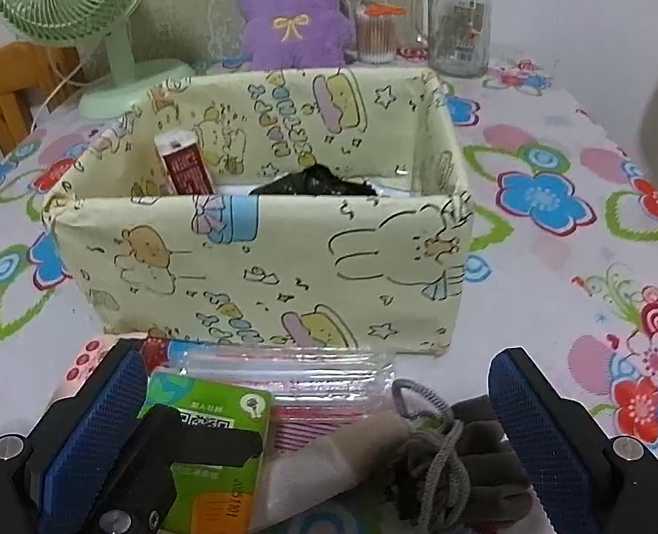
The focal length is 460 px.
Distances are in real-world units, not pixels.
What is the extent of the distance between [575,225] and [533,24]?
1.538 ft

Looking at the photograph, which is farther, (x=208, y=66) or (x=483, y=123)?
(x=208, y=66)

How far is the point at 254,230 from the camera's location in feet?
0.579

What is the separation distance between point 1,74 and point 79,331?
2.126 feet

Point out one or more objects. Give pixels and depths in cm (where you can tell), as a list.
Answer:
- crumpled black cloth (313, 183): 26.7 cm
- small red-and-white carton (184, 165): 24.4 cm
- white folded cloth (321, 467): 17.6 cm
- looped grey cord (458, 467)

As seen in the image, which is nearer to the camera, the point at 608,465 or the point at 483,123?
the point at 608,465

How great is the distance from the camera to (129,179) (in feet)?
0.831

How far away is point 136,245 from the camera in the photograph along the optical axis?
0.187 metres

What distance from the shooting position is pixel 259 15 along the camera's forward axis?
49.2cm

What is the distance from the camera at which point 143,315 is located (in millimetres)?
225

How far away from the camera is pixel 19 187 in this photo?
402 millimetres

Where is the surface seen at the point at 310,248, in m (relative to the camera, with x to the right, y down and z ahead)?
(-0.007, -0.007, 0.180)

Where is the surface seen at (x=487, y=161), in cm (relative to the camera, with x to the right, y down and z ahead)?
(13.6, -8.8, 36.5)

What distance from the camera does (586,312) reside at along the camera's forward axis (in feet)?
0.787

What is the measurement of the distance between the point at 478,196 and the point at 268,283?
7.92 inches

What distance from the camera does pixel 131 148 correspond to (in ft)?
0.843

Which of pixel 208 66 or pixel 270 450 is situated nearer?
pixel 270 450

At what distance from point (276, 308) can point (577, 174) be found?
0.290 metres
